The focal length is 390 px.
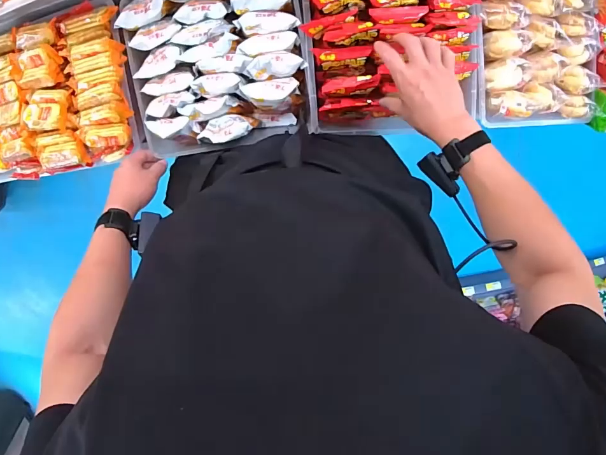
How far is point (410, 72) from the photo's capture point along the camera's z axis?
48.9 cm

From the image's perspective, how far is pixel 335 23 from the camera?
0.533 metres

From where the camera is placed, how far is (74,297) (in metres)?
0.409

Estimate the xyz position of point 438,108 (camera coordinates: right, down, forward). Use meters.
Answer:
(0.183, -0.156, 0.484)

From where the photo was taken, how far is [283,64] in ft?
1.899

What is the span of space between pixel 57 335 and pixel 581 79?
94.4 centimetres

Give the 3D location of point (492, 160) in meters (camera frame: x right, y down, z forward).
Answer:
(0.243, -0.081, 0.453)

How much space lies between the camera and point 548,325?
0.315m

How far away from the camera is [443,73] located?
0.488 m

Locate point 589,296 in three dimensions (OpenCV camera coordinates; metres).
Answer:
(0.305, 0.081, 0.330)

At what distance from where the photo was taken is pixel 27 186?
1.552 metres

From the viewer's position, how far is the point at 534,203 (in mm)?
399

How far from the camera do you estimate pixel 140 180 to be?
0.573 m
